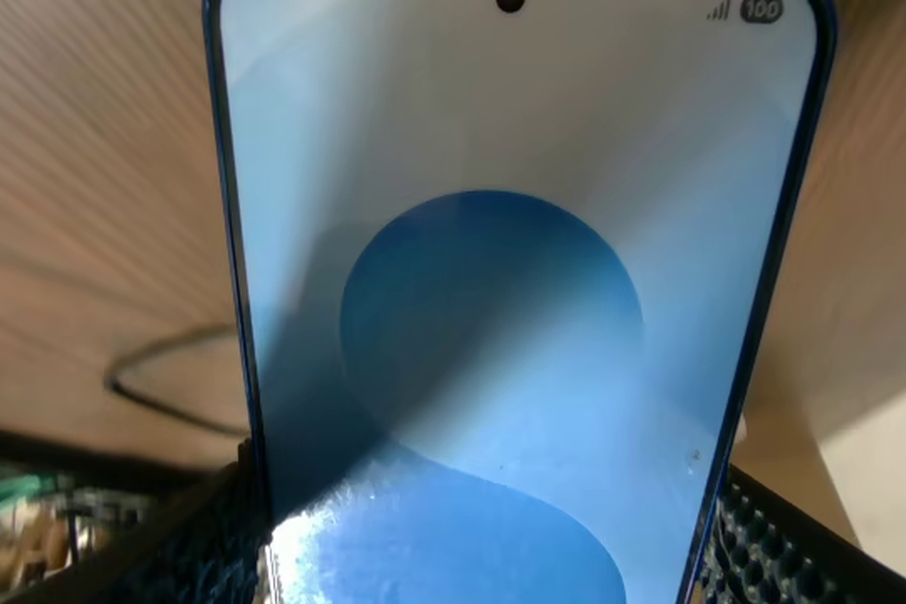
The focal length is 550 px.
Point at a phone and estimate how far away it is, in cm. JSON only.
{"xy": [510, 165], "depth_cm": 6.9}
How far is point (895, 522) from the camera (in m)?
0.715
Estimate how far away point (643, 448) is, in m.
0.083
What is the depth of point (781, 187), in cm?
6.8
